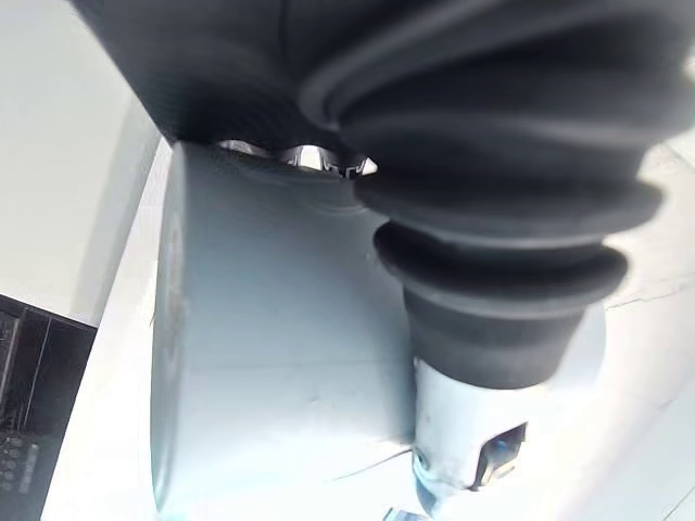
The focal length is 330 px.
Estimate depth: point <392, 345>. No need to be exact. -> About 0.08 m.
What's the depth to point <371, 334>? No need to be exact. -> About 0.08 m.
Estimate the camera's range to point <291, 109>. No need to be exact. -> About 0.07 m.
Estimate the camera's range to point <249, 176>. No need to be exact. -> About 0.08 m.
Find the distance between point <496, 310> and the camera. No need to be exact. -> About 0.05 m.
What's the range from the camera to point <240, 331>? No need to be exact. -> About 0.07 m.
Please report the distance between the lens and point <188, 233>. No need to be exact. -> About 0.07 m.
